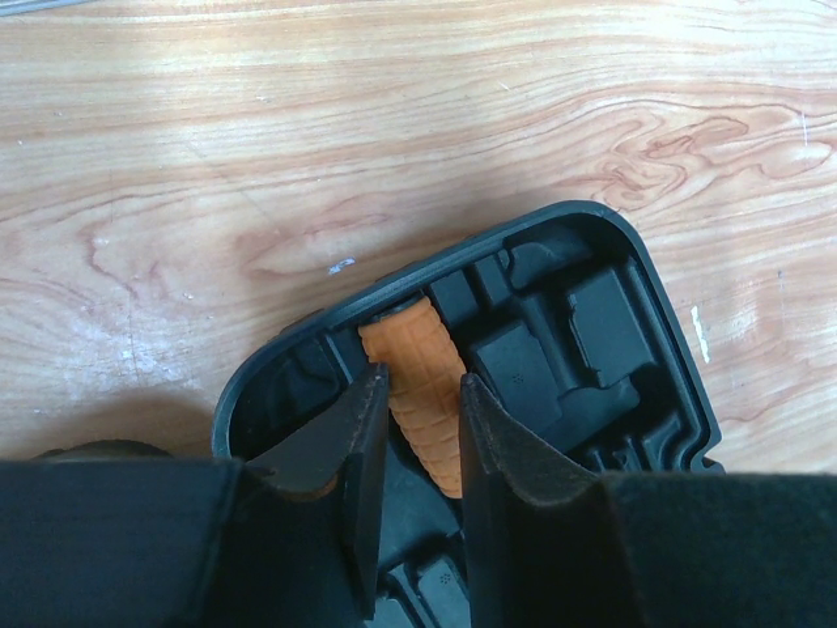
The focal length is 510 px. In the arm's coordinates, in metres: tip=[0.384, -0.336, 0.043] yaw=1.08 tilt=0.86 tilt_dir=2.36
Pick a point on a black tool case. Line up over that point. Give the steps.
Black tool case: at (671, 343)
Going straight down, the gripper lands at: (423, 382)
Error right in the picture ≈ 0.091 m
Error up in the picture ≈ 0.009 m
Picture right, in the arm's axes = (cos(yaw), sin(yaw)) = (cos(1.08), sin(1.08)) = (0.471, 0.882)
Picture up, in the arm's axes = (-sin(yaw), cos(yaw)) = (-0.882, 0.471)
Move = error right × picture right + error up × picture up = 0.091 × (0.471, 0.882) + 0.009 × (-0.882, 0.471) = (0.035, 0.085) m
New position = tip + move = (0.384, -0.336) + (0.035, 0.085) = (0.419, -0.251) m
Distance to move = √(0.035² + 0.085²) = 0.092 m
Lined up already (within 0.02 m)? 0.092 ≥ 0.02, so no
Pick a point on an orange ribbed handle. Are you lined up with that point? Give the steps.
Orange ribbed handle: at (408, 351)
Going straight down, the gripper lands at: (423, 382)
Error right in the picture ≈ -0.006 m
Error up in the picture ≈ 0.008 m
Picture right, in the arm's axes = (cos(yaw), sin(yaw)) = (cos(1.08), sin(1.08)) = (0.471, 0.882)
Picture up, in the arm's axes = (-sin(yaw), cos(yaw)) = (-0.882, 0.471)
Move = error right × picture right + error up × picture up = -0.006 × (0.471, 0.882) + 0.008 × (-0.882, 0.471) = (-0.010, -0.002) m
New position = tip + move = (0.384, -0.336) + (-0.010, -0.002) = (0.374, -0.338) m
Distance to move = √((-0.010)² + (-0.002)²) = 0.010 m
Lined up (within 0.02 m)? 0.010 < 0.02, so yes
